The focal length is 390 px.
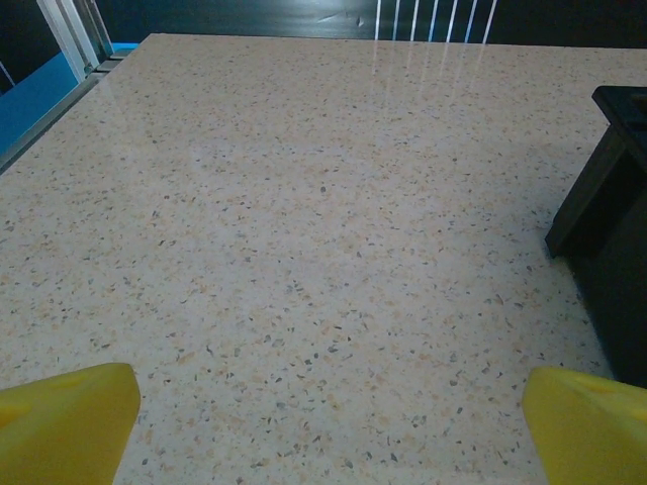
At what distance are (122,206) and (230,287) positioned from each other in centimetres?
10.0

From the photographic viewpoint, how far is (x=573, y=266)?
19.8 centimetres

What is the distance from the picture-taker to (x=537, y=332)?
0.182 m

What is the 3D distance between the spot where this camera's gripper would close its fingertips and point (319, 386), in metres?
0.078

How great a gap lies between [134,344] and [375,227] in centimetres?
13.9

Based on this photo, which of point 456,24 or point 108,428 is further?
point 456,24

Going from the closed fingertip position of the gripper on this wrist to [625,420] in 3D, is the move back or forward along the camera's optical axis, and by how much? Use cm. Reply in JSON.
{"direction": "back", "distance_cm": 2.9}

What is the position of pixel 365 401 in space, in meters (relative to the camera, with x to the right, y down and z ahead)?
(0.017, 0.066, 0.162)

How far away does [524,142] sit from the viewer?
0.932 ft

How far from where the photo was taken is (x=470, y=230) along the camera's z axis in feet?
0.741

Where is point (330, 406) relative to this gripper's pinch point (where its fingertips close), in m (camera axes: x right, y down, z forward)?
(0.001, 0.033, 0.068)

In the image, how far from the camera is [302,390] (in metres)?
0.166

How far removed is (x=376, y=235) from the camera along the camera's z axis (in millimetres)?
225

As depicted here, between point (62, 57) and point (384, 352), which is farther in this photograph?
point (62, 57)

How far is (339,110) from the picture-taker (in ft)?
1.043

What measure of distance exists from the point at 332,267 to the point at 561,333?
114 mm

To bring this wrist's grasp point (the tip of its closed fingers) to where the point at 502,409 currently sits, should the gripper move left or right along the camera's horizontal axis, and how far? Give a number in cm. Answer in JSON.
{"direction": "right", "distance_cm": 7.2}

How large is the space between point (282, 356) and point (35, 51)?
17.23 inches

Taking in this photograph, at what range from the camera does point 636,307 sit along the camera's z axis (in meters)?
0.151

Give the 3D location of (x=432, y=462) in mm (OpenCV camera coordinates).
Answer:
(41, 83, 146)

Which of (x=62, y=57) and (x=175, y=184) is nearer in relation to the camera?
(x=175, y=184)

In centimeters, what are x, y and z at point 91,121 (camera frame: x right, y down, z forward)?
(-18.8, -9.7, 31.6)

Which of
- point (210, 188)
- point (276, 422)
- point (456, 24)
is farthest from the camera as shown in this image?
point (456, 24)

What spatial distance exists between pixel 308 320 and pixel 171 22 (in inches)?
16.13

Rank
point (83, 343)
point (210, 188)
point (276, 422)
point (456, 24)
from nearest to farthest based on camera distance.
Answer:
point (276, 422) → point (83, 343) → point (210, 188) → point (456, 24)

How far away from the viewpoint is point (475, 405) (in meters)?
0.160

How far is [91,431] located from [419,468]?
11.6 cm
